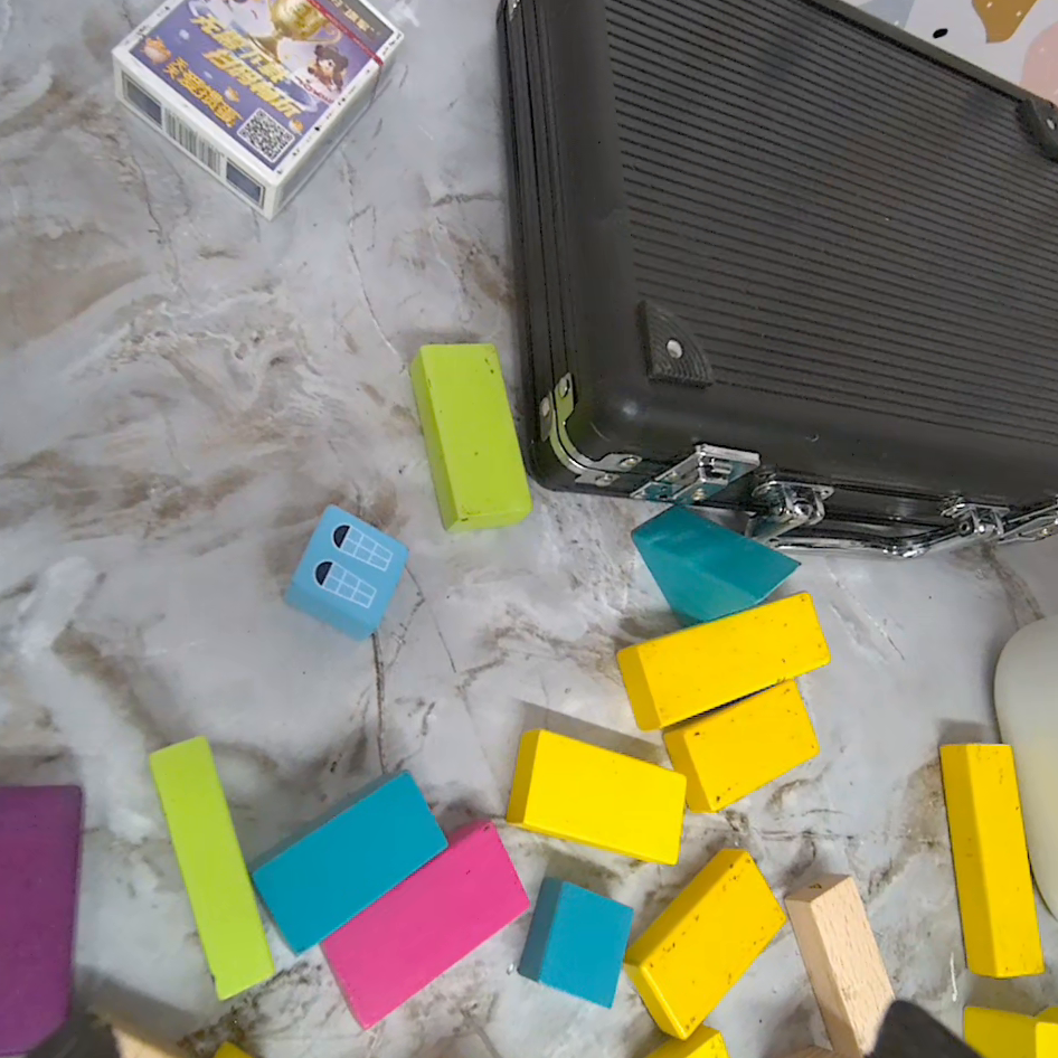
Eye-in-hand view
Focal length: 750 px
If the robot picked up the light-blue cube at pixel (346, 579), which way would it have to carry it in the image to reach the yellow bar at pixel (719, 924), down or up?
Down
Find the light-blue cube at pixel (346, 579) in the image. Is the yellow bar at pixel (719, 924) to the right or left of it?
Right
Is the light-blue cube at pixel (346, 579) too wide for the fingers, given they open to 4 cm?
No
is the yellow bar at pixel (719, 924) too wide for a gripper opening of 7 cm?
No
